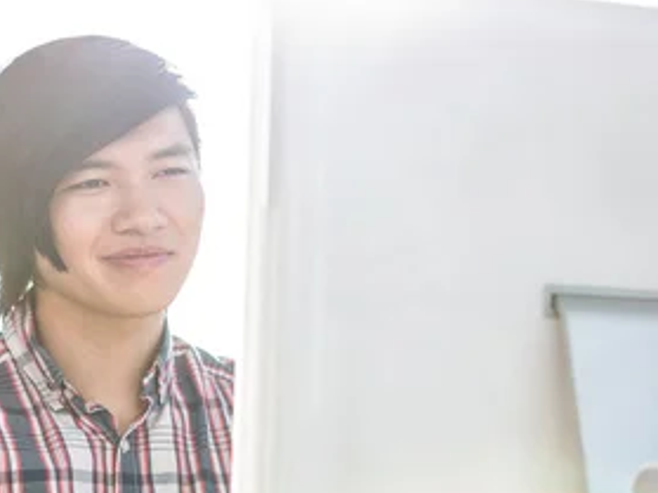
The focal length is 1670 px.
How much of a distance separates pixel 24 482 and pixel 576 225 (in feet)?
3.14

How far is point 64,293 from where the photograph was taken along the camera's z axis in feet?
6.60

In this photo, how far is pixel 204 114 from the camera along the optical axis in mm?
2051

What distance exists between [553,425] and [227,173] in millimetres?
280

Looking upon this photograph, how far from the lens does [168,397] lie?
6.62ft

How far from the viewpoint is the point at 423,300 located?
1036 mm

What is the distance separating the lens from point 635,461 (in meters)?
1.05

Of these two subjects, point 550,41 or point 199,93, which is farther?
point 199,93

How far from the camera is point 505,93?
1.07 metres

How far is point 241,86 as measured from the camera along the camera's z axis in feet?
3.45

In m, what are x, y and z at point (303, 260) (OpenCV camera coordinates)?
(-0.02, 0.01, 1.02)

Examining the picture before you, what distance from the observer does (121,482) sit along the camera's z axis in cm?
192

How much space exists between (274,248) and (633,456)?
10.3 inches

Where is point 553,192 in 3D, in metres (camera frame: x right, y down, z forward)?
(0.14, -0.03, 1.08)

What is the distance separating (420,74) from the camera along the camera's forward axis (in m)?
1.05

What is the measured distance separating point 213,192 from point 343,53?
0.99 m

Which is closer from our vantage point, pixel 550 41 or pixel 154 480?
pixel 550 41

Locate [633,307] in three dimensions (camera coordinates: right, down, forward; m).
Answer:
(0.20, 0.04, 1.09)

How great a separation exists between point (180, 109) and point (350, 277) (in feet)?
3.35

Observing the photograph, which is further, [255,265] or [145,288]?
[145,288]

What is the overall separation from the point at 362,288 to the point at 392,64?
0.14 m
